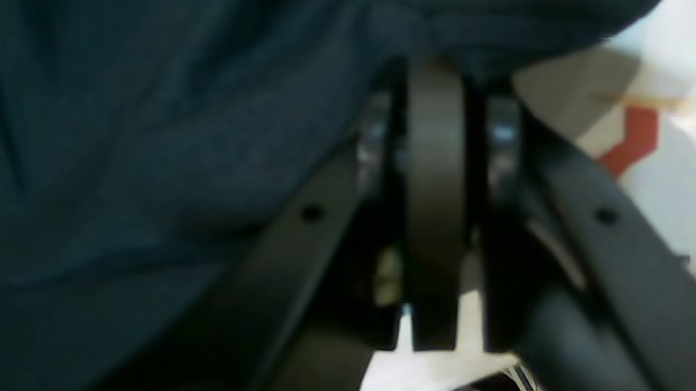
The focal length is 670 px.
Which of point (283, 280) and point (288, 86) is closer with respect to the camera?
point (283, 280)

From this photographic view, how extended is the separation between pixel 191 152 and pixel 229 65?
20 millimetres

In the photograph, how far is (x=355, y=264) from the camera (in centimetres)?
8.8

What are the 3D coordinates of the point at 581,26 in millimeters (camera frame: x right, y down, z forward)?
(39, -29, 107)

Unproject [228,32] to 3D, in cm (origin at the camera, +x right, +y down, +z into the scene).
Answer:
(-2.4, -3.4, 14.2)

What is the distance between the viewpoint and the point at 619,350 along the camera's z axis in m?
0.063

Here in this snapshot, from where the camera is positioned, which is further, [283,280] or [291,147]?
[291,147]

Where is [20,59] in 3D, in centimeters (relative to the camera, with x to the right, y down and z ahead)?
(-7.9, -3.4, 17.8)

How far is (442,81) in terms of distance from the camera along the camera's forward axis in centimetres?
9.6

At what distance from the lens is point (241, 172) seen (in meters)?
0.140

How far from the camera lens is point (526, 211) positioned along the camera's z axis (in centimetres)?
8.7

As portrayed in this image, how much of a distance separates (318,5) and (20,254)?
3.99 inches

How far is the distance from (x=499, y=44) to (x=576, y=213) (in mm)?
42

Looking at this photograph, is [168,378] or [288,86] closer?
[168,378]

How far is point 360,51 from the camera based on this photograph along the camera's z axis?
5.01 inches

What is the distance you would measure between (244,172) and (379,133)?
0.163ft

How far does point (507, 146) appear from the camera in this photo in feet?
0.300

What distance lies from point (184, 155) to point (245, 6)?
33 mm

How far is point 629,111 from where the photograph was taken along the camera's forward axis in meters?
0.118

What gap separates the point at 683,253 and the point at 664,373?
2.65 inches

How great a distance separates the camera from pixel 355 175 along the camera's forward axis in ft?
0.309
